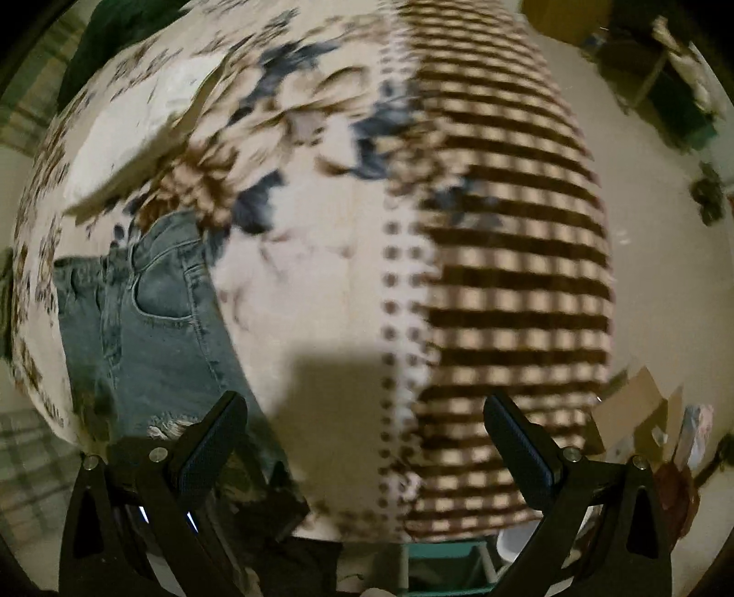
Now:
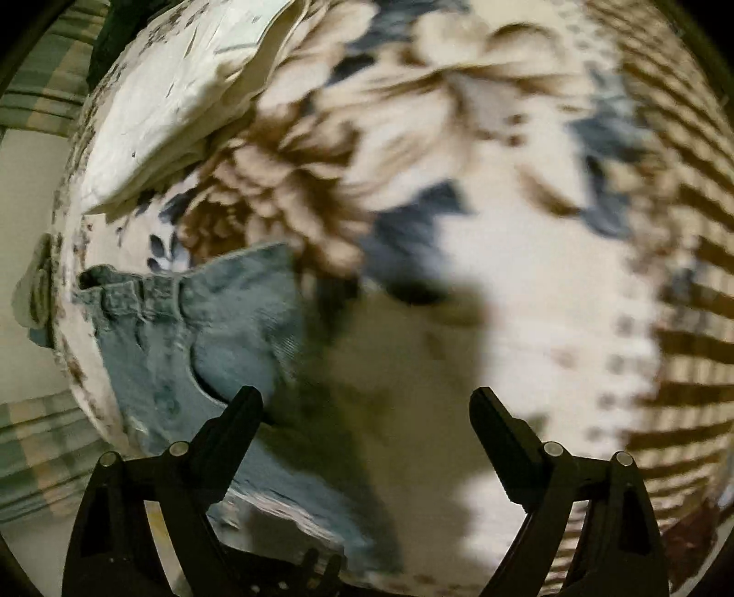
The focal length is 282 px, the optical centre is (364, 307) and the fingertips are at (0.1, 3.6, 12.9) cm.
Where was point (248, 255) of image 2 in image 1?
[173, 215]
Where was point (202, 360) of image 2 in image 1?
[142, 292]
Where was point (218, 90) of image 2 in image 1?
[168, 129]
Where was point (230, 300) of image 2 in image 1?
[162, 241]
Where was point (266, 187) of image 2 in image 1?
[189, 187]
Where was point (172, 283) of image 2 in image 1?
[128, 250]
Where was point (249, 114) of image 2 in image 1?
[184, 144]
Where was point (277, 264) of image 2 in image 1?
[188, 219]
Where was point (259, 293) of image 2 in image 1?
[178, 233]
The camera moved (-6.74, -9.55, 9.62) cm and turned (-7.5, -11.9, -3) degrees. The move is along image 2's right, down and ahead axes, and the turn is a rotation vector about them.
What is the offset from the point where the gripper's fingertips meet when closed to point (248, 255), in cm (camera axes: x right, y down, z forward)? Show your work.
In image 1: (173, 215)
Lens distortion: too large to triangulate
Depth ≈ 15.3 cm
Right of the camera ≈ -6.8 cm
Down from the camera ≈ -3.0 cm
Offset = (right, down, depth) - fingertips = (-6.8, -3.0, 15.3) - (0.1, 3.6, 12.9) = (-6.9, -6.6, 2.4) cm
If I closed now, would that point be between the fingertips? no
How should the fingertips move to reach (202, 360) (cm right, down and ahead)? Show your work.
In image 1: (142, 292)
Lens distortion: too large to triangulate
Depth ≈ 18.3 cm
Right of the camera ≈ -12.1 cm
Down from the camera ≈ 4.0 cm
Offset = (right, down, depth) - fingertips = (-12.1, 4.0, 18.3) - (0.1, 3.6, 12.9) = (-12.2, 0.4, 5.4) cm
If I closed now, would that point be between the fingertips? no
